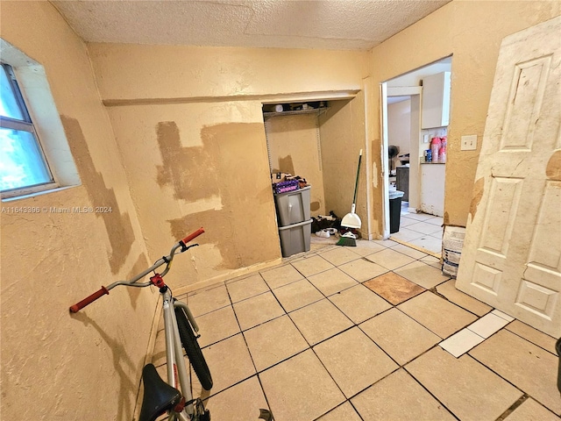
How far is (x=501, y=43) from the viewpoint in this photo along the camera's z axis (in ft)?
4.89

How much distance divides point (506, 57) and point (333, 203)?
7.96 ft

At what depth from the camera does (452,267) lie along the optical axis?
79.1 inches

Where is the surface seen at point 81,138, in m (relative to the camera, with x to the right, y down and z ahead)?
(-1.22, -0.44, 1.32)

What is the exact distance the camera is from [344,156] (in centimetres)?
308

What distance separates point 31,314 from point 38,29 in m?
1.41

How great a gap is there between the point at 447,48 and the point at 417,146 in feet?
6.62

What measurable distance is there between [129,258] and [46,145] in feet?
2.85

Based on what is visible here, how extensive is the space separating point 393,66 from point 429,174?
202 cm

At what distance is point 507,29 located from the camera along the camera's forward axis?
4.82 ft

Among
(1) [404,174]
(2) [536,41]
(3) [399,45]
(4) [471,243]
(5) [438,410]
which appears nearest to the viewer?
(5) [438,410]

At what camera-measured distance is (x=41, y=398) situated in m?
0.66

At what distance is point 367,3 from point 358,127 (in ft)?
4.17

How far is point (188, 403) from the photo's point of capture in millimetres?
924

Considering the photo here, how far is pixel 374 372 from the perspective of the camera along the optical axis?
129cm

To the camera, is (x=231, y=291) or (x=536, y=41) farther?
(x=231, y=291)

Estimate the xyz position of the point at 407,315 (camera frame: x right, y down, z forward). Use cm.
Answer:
(98, 81, 167)

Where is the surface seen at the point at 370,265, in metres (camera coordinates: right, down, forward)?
(1.00, 0.61, 2.41)

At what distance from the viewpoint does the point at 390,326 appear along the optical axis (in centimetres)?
158

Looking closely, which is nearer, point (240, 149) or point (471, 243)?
point (471, 243)

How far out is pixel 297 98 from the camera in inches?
95.5

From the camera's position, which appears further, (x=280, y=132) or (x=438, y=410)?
(x=280, y=132)

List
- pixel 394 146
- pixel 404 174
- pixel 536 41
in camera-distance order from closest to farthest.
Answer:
pixel 536 41 < pixel 404 174 < pixel 394 146
